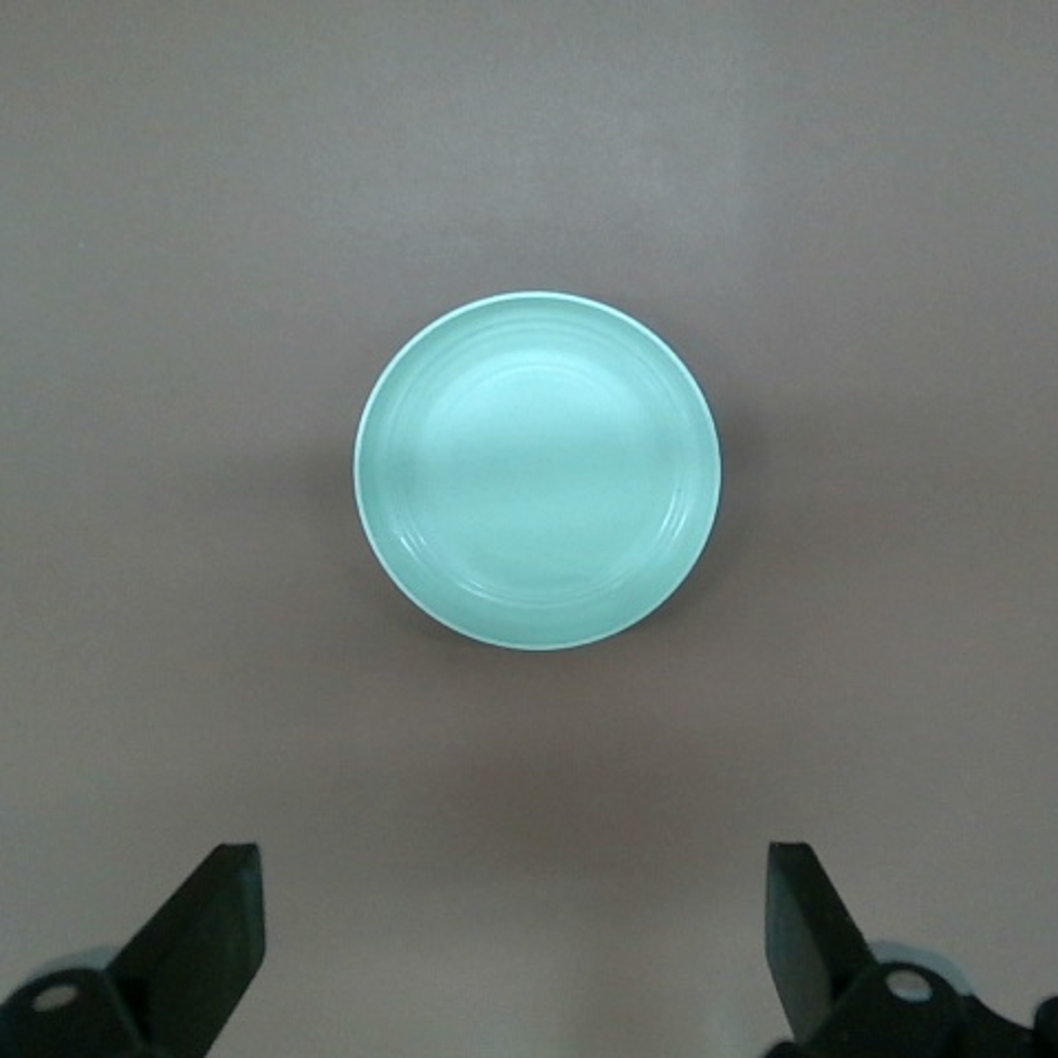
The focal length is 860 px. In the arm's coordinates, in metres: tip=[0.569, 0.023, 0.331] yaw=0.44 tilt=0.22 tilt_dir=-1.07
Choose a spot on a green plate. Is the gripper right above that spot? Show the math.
Green plate: pixel (536, 452)
Going straight down, the gripper lands at: (543, 469)
Error right in the picture ≈ -0.004 m
Error up in the picture ≈ 0.010 m
Picture right, in the arm's axes = (cos(yaw), sin(yaw)) = (cos(0.44), sin(0.44)) = (0.905, 0.426)
Picture up, in the arm's axes = (-sin(yaw), cos(yaw)) = (-0.426, 0.905)
Move = error right · picture right + error up · picture up = -0.004 · (0.905, 0.426) + 0.010 · (-0.426, 0.905) = (-0.008, 0.007) m
Target = tip + move = (0.569, 0.023) + (-0.008, 0.007) = (0.561, 0.030) m
Distance to move = √((-0.008)² + 0.007²) = 0.011 m
Lined up (within 0.02 m)? 0.011 < 0.02, so yes
